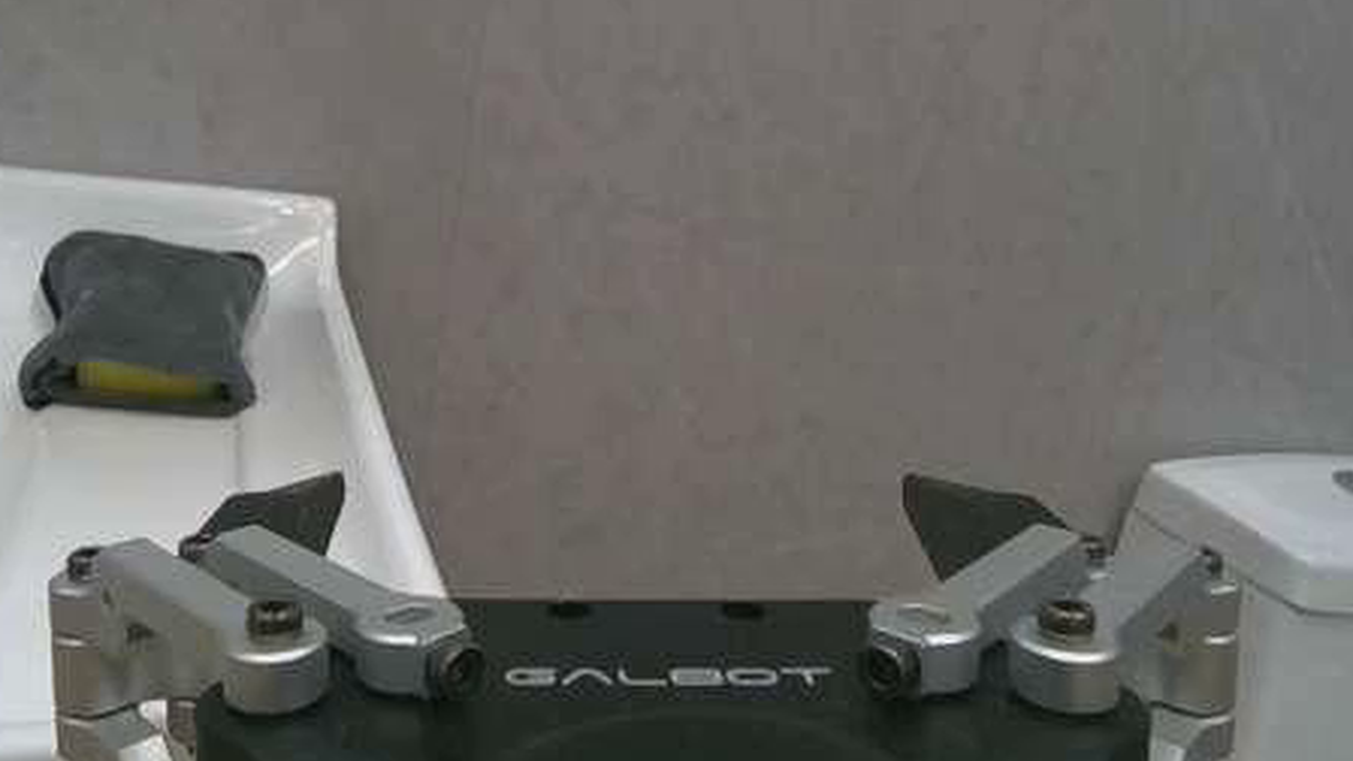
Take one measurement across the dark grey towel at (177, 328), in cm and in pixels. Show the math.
Physical size ≈ 8.7 cm
Edge pixels: (57, 318), (244, 334)
Size in the image = √((244 − 57)² + (334 − 318)²) = 188 px
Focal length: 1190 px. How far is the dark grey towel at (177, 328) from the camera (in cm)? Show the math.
Depth = focal length × physical size ÷ size in the image = 1190 × 8.7 ÷ 188 = 55.1 cm
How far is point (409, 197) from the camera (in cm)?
75.5
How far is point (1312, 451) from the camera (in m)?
1.019
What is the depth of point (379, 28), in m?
0.723
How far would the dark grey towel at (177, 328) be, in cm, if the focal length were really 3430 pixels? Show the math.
Depth = focal length × physical size ÷ size in the image = 3430 × 8.7 ÷ 188 = 158.7 cm
